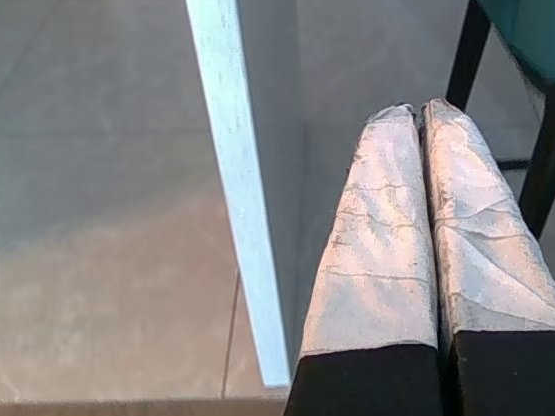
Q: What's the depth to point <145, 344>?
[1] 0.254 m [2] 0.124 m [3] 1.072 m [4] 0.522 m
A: 3
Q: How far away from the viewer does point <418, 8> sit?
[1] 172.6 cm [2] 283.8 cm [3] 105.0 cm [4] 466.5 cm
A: 1
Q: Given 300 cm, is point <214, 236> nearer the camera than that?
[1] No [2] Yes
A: 2
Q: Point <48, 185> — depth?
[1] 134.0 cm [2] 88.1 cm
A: 1
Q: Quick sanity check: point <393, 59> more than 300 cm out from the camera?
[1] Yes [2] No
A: 2
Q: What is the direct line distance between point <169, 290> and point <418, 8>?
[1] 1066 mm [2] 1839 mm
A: 1
